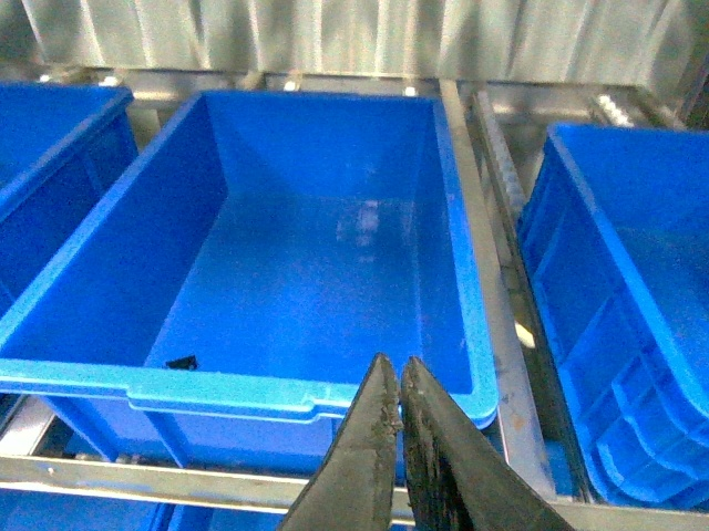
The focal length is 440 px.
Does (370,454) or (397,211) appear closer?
(370,454)

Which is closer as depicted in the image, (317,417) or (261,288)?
(317,417)

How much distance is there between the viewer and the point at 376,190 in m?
0.73

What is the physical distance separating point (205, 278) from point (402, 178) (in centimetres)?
34.6

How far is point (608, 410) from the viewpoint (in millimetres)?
369

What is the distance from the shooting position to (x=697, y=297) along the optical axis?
1.975ft

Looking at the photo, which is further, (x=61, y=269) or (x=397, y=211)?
(x=397, y=211)

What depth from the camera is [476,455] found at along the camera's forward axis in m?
0.07

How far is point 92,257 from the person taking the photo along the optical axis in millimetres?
391

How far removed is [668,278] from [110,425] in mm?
717

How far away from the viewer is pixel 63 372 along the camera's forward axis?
0.29 meters

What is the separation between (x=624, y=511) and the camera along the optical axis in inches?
14.11

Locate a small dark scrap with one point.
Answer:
(180,362)

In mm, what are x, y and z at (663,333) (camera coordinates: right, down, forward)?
(225, 45, 319)

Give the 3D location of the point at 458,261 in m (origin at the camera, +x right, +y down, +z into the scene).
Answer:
(0.094, -0.009, 0.398)

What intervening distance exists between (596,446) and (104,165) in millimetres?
663

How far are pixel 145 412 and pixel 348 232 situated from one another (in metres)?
0.42

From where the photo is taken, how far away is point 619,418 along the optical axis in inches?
13.79
